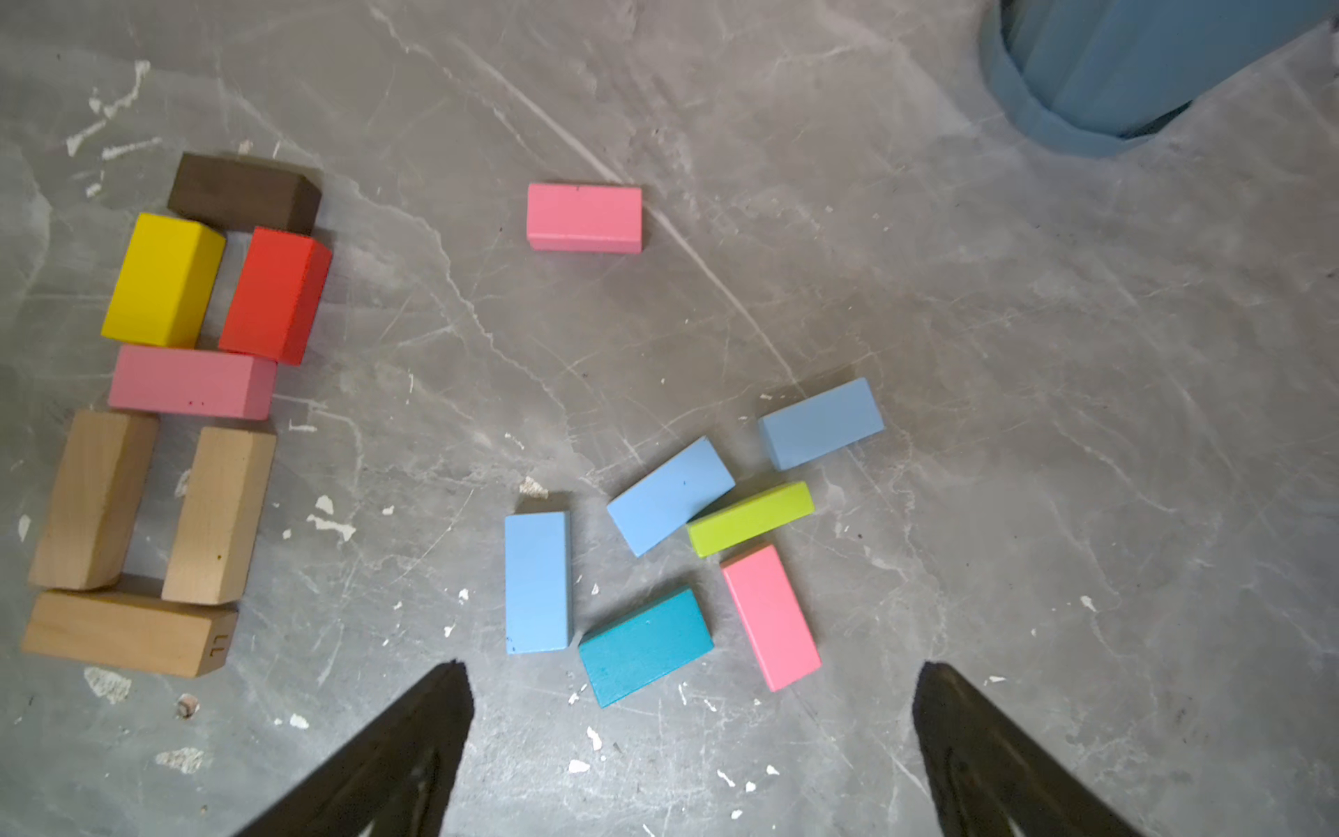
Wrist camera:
Longest visible extent of the pink block at pixel <579, 219>?
Answer:
roughly 6.0 cm
Check the length of the red block at pixel <267, 326>.
Answer:
roughly 6.0 cm
How far from the camera would you say the green block at pixel <769, 510> is?
Answer:
roughly 22.5 cm
